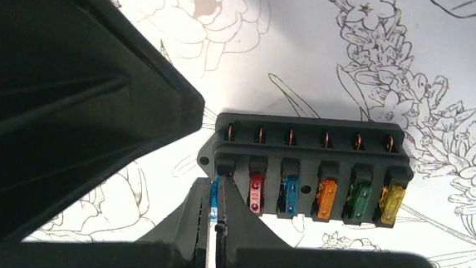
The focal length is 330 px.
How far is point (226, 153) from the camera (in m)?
0.15
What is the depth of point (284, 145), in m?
0.15
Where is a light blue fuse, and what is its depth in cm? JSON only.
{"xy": [213, 195], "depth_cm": 11.9}
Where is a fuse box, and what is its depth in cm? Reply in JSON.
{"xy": [306, 153], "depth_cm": 15.0}
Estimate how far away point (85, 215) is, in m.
0.22
